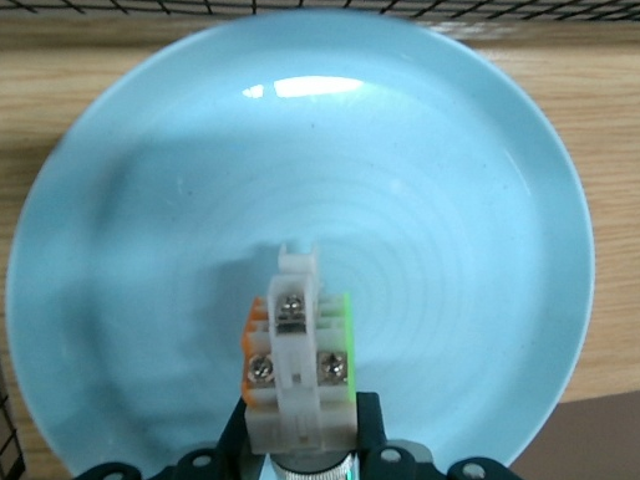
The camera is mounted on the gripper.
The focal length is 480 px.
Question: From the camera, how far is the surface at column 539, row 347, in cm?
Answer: 17.7 centimeters

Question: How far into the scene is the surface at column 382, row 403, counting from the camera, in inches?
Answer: 7.2 inches

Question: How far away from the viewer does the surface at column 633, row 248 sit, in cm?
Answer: 18.8 centimeters

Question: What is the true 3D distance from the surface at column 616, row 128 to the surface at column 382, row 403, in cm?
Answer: 13.5 centimeters

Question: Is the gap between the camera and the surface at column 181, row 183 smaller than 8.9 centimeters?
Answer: no

